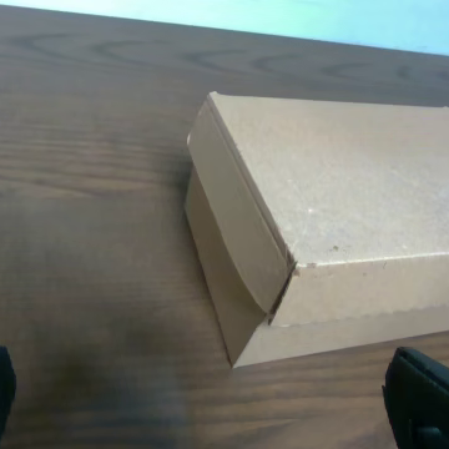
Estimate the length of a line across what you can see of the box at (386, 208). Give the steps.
Real span ≈ 15.8 cm
Edge pixels: (369, 105), (408, 336)
Span in the image = √((408 - 369)² + (336 - 105)²) = 234 px
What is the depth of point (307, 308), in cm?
18.3
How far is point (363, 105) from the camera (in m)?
0.278
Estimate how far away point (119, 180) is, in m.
0.331
